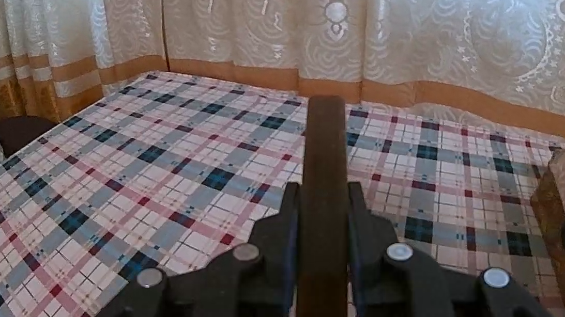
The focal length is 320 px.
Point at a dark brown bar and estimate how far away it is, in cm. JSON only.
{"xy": [324, 196], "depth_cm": 10.5}
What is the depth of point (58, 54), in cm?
45.5
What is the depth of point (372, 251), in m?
0.081
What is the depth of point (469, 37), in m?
0.344
